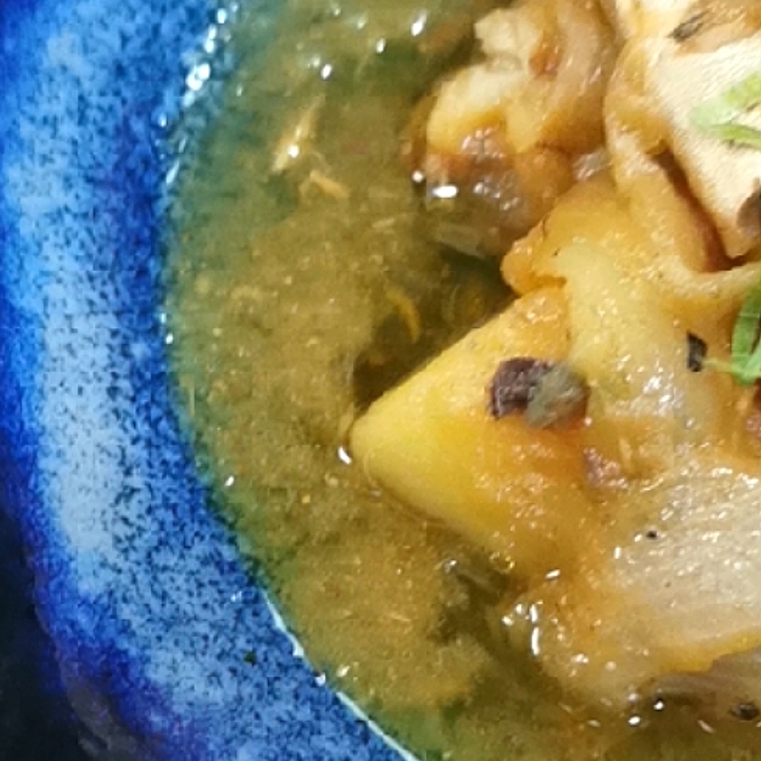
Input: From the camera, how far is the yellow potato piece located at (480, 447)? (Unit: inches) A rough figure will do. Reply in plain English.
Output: It's about 9 in away.
